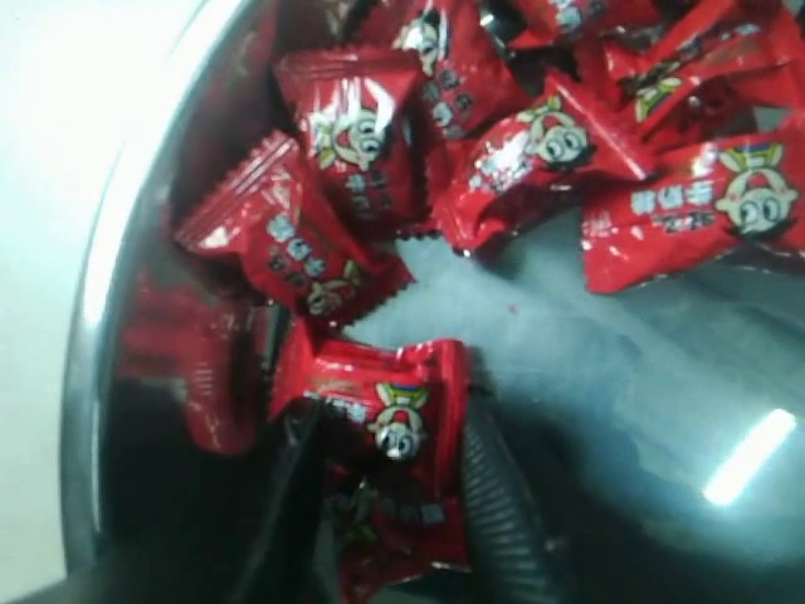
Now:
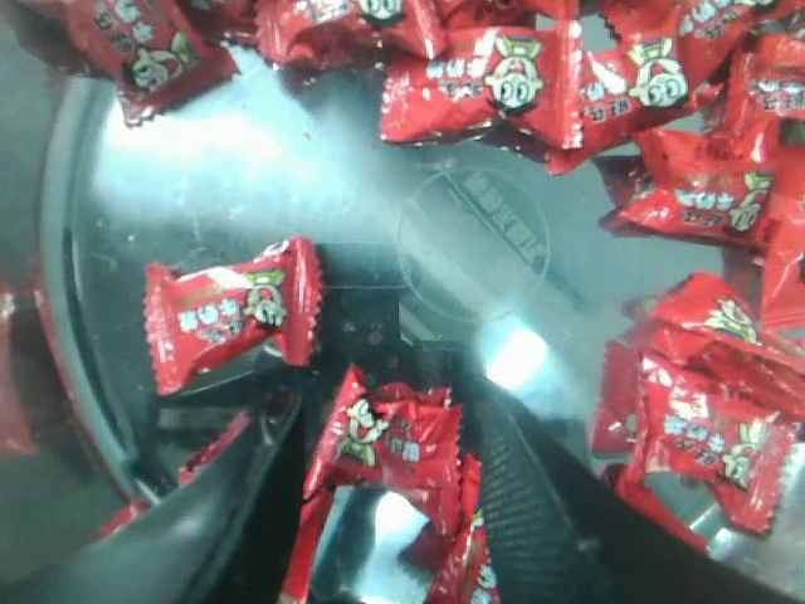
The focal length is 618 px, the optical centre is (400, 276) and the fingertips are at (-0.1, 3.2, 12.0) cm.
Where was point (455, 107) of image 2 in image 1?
[681, 243]
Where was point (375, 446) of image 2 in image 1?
out of view
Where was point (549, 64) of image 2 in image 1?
[798, 168]
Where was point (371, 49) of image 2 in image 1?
[561, 198]
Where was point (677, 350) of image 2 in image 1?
out of view
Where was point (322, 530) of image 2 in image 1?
out of view
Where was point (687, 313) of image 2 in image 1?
out of view
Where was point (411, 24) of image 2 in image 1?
[605, 152]
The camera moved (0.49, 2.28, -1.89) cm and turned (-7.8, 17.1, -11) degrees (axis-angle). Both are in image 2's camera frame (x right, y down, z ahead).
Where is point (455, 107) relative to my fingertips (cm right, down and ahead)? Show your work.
In image 1: (681, 243)
Lens distortion: small
Without the rotation = (681, 243) rotated by (7.8, -17.1, 11) degrees = (491, 198)
Disparity in y = 198 - 107 = 91 px
Pixels from centre = 198 - 276 = -78 px
Depth = (focal length * move down - pixels from centre * move ahead) / disparity = (618 * 2.28 - (-78) * (-1.89)) / 91 = (1409.04 - 147.42) / 91 = 1261.62 / 91 = 13.9 cm
Right of the camera = (x - centre x) * depth / focal length = (455 - 400) * 13.9 / 618 = 1.2 cm
Down from the camera = (y - centre y) * depth / focal length = (107 - 276) * 13.9 / 618 = -3.8 cm
Offset = (right, down, depth) - fingertips = (1.2, -3.8, 13.9) - (-0.1, 3.2, 12.0) = (1.3, -7.0, 1.9) cm
Between the fingers? no
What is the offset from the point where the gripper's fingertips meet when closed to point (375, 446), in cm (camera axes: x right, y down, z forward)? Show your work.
In image 1: out of view, so can't triangulate
Depth by eye ≈ 13.5 cm
Right of the camera = (x - centre x) * depth / focal length = (375 - 400) * 13.5 / 618 = -0.5 cm
Down from the camera = (y - centre y) * depth / focal length = (446 - 276) * 13.5 / 618 = 3.7 cm
Offset = (right, down, depth) - fingertips = (-0.5, 3.7, 13.5) - (-0.1, 3.2, 12.0) = (-0.4, 0.5, 1.5) cm
Between the fingers? maybe
